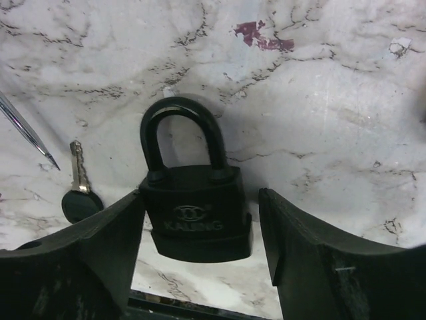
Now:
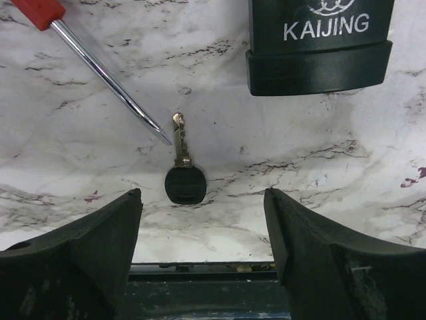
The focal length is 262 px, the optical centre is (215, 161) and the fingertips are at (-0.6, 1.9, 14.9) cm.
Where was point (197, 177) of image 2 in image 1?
[95, 203]
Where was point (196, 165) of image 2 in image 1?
[94, 191]
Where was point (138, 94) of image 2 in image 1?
[39, 116]
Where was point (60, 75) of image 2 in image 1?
out of view
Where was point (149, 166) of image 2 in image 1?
[50, 182]
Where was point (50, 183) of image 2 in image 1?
out of view
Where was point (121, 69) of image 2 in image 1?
[22, 91]
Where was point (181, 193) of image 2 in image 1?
[79, 215]
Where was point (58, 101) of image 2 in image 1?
out of view
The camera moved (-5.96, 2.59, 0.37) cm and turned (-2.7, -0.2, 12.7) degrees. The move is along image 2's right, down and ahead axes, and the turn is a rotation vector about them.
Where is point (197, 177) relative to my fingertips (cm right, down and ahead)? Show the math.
Same point in image 1: (95, 203)
Lens distortion: small
Corrected for the turn = (95, 203) rotated by (2.7, 0.2, -12.7) degrees = (108, 215)
Shift in x = 108 − 197 = -89 px
Pixels from centre = 108 − 215 = -107 px
Depth = (focal length × move right − pixels from centre × move ahead) / shift = (262 × (-5.96) − (-107) × 0.37) / (-89) = (-1561.52 − (-39.59)) / (-89) = -1521.93 / (-89) = 17.1 cm
Right of the camera = (x − centre x) × depth / focal length = (197 − 215) × 17.1 / 262 = -1.2 cm
Down from the camera = (y − centre y) × depth / focal length = (177 − 161) × 17.1 / 262 = 1.0 cm
Offset = (right, down, depth) − fingertips = (-1.2, 1.0, 17.1) − (-0.6, 1.9, 14.9) = (-0.6, -0.9, 2.2) cm
Between the fingers? no
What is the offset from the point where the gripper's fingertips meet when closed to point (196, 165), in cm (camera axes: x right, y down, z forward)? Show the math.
Same point in image 1: (94, 191)
Lens distortion: small
Corrected for the turn = (94, 191) rotated by (2.7, 0.2, -12.7) degrees = (104, 204)
Shift in x = 104 − 196 = -92 px
Pixels from centre = 104 − 215 = -111 px
Depth = (focal length × move right − pixels from centre × move ahead) / shift = (262 × (-5.96) − (-111) × 0.37) / (-92) = (-1561.52 − (-41.07)) / (-92) = -1520.45 / (-92) = 16.5 cm
Right of the camera = (x − centre x) × depth / focal length = (196 − 215) × 16.5 / 262 = -1.2 cm
Down from the camera = (y − centre y) × depth / focal length = (165 − 161) × 16.5 / 262 = 0.3 cm
Offset = (right, down, depth) − fingertips = (-1.2, 0.3, 16.5) − (-0.6, 1.9, 14.9) = (-0.6, -1.6, 1.6) cm
Between the fingers? no
